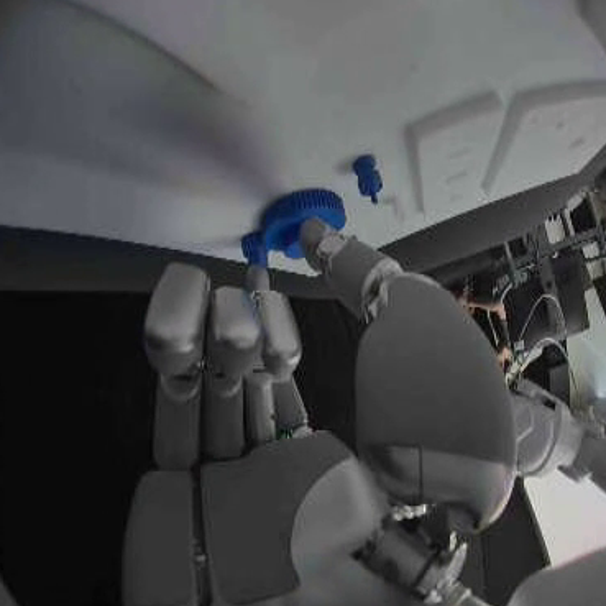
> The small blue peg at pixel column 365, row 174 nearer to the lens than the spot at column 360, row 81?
No
